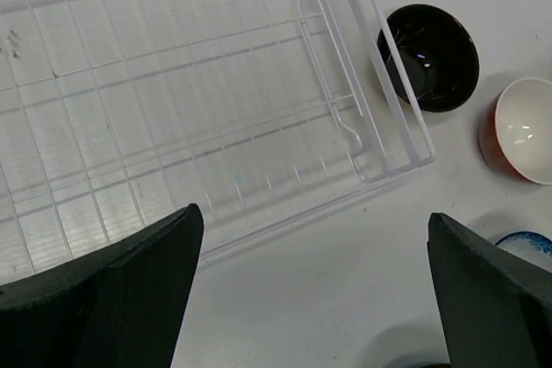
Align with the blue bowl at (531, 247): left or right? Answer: It's right for the blue bowl at (531, 247).
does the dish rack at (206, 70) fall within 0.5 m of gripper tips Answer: yes
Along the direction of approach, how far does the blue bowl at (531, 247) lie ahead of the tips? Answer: 15 cm.
